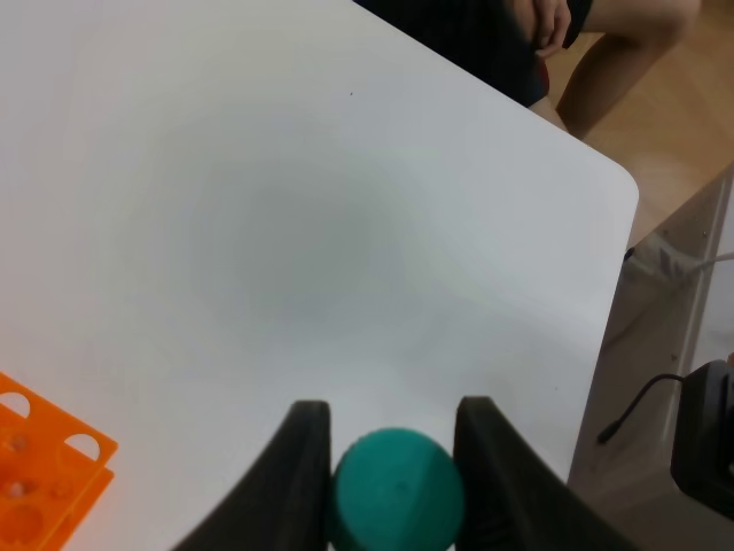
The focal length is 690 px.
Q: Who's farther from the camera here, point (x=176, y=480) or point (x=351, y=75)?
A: point (x=351, y=75)
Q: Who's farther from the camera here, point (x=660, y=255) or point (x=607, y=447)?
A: point (x=660, y=255)
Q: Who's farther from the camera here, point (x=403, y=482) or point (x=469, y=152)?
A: point (x=469, y=152)
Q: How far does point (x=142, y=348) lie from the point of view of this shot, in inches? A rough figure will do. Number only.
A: 15
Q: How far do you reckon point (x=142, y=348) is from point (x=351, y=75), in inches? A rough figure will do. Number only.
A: 10
